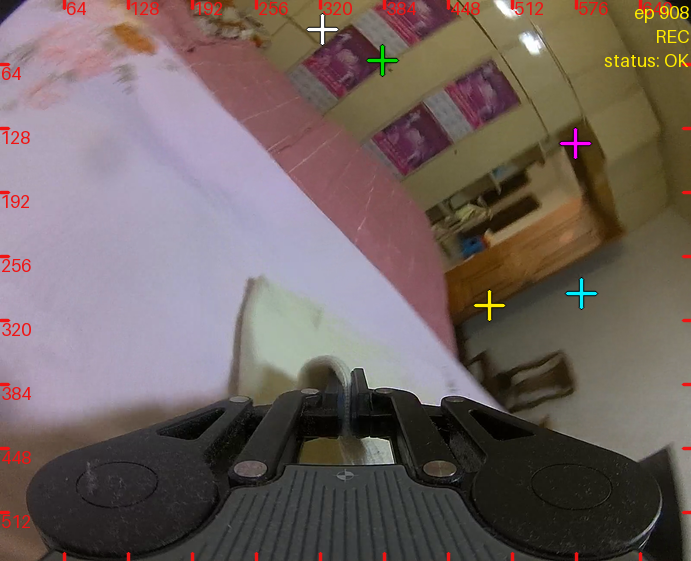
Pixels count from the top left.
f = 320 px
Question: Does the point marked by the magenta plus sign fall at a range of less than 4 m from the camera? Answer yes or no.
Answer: Yes.

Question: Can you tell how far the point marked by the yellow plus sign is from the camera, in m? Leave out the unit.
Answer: 2.80

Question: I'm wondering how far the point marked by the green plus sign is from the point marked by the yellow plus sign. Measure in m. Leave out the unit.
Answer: 2.25

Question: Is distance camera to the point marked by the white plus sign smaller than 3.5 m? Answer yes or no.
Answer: Yes.

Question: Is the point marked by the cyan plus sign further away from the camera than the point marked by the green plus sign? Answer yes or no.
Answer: Yes.

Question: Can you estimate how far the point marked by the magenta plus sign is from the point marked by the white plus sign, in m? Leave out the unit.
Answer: 2.40

